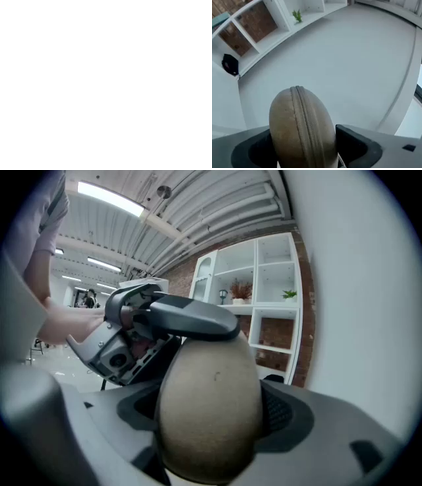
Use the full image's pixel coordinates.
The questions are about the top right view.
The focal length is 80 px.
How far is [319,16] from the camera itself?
0.559m

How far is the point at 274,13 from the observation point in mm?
429

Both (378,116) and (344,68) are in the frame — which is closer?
(378,116)

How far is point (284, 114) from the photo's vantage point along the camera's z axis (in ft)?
0.256

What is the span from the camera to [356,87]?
47.5 cm

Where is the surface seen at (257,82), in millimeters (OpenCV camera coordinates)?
(-507, -17, 615)

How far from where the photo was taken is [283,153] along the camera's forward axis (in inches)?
2.71

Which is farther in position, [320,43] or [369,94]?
[320,43]

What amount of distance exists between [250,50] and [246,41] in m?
0.158

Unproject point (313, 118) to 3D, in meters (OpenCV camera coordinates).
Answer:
(-0.003, 0.035, 0.081)

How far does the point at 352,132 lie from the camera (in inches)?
3.15

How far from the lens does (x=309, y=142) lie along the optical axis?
0.071 metres

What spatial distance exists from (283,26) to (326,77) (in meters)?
0.478

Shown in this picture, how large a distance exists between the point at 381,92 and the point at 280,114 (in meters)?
0.551

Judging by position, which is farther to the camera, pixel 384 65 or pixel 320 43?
pixel 320 43

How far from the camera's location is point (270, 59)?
0.706m

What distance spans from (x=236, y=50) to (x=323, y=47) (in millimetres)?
766
